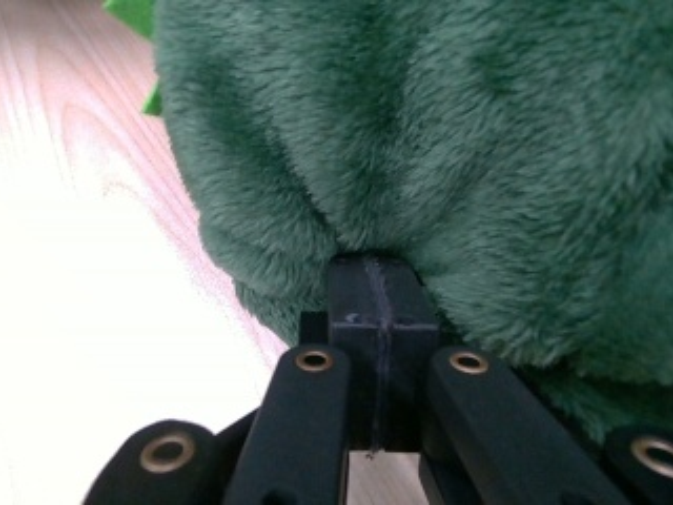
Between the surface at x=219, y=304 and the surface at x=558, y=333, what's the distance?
3.3 in
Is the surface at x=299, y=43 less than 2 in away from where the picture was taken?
Nope
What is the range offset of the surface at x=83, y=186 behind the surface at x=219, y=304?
0.9 in
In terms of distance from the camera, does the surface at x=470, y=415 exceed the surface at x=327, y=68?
Nope
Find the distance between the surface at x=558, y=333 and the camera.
2.9 in
